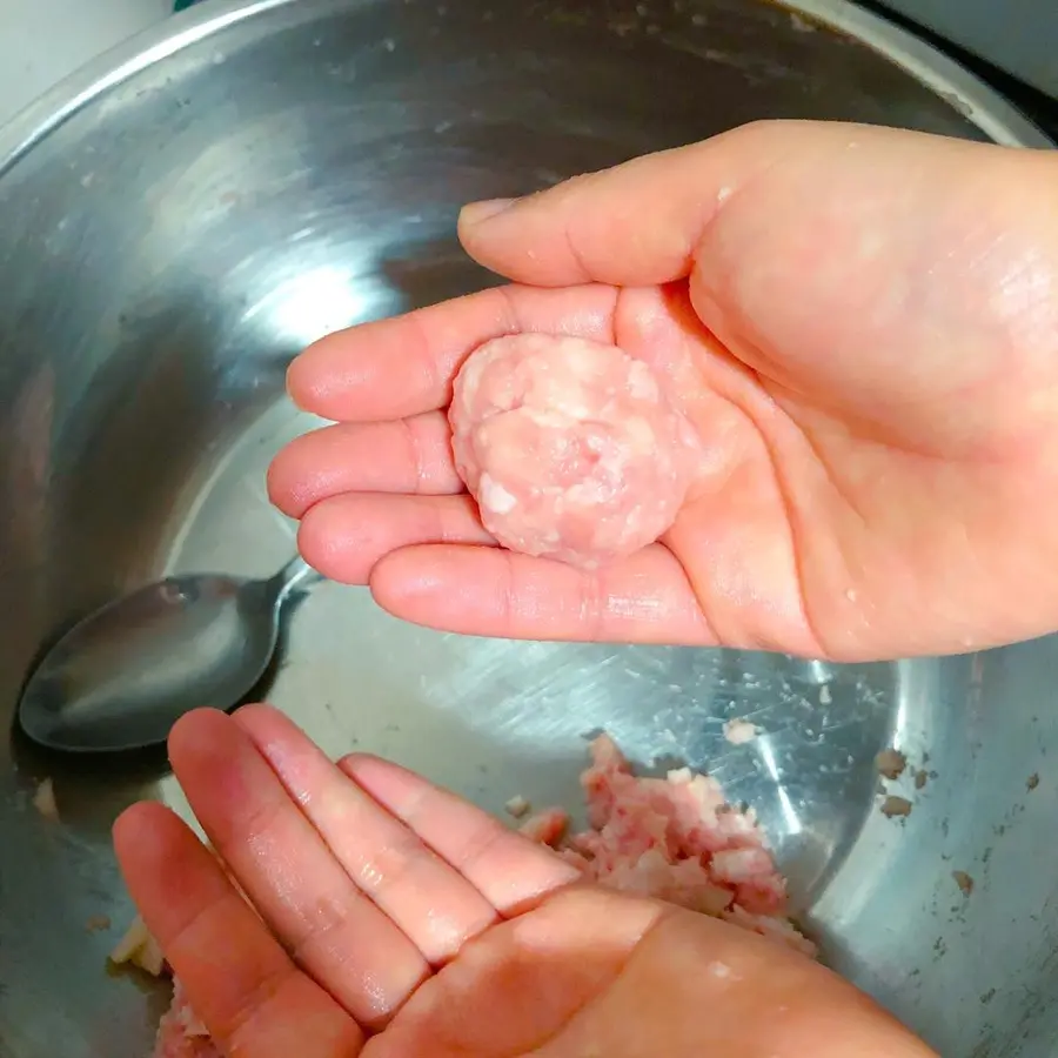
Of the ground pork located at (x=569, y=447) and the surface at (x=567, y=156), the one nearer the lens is the ground pork located at (x=569, y=447).
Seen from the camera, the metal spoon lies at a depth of 33.2 centimeters.
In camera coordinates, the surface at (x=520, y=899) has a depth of 28.7 centimeters.
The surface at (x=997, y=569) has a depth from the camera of 27.8 centimeters.
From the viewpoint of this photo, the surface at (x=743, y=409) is 31.2 centimeters away.
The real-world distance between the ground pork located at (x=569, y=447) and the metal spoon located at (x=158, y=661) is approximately 10.2 centimeters.
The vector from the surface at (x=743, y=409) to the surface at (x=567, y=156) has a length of 8.0 centimeters.
